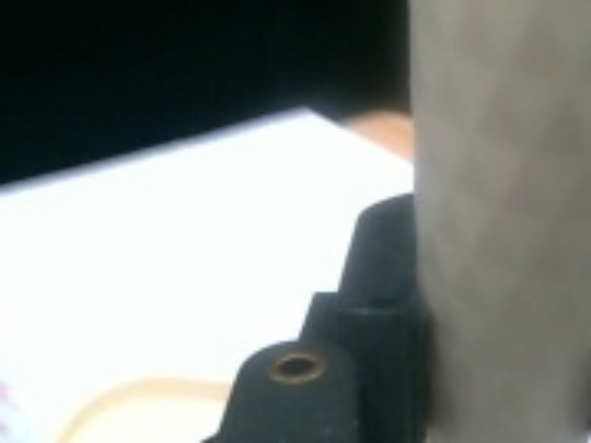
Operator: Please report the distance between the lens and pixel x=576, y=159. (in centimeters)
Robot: 6.3 centimeters
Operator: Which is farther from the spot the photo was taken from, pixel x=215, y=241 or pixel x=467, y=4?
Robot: pixel x=215, y=241
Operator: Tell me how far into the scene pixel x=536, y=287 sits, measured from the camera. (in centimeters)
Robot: 7.1 centimeters
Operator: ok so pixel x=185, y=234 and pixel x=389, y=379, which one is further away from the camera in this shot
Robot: pixel x=185, y=234
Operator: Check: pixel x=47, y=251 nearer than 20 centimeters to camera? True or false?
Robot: false
